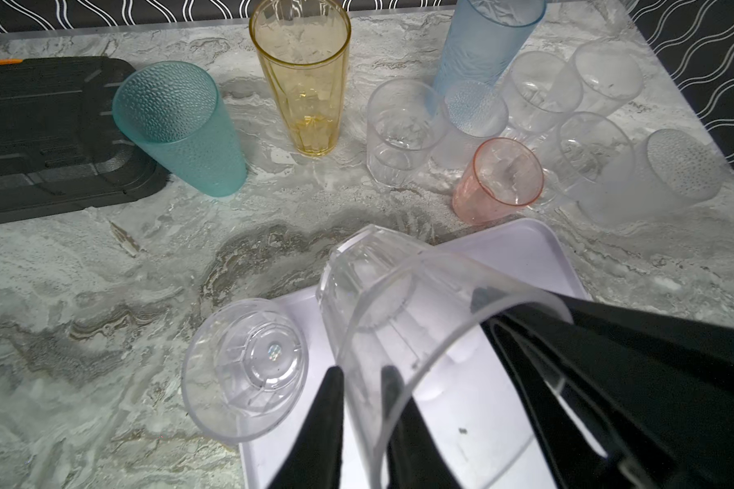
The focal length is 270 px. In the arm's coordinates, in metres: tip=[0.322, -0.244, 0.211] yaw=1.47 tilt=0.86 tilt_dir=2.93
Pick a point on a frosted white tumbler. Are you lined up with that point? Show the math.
Frosted white tumbler: at (659, 177)
Going straight down, the gripper lands at: (366, 385)
Error right in the picture ≈ 0.318 m
Error up in the picture ≈ 0.164 m
Picture right, in the arm's axes = (cos(yaw), sin(yaw)) = (cos(1.47), sin(1.47)) = (0.101, 0.995)
Picture up, in the arm's axes = (-sin(yaw), cos(yaw)) = (-0.995, 0.101)
Move = error right · picture right + error up · picture up = 0.318 · (0.101, 0.995) + 0.164 · (-0.995, 0.101) = (-0.131, 0.333) m
New position = tip + move = (0.322, -0.244) + (-0.131, 0.333) = (0.191, 0.089) m
Length of the move = √((-0.131)² + 0.333²) = 0.358 m
Lined up (within 0.02 m)? 0.358 ≥ 0.02, so no
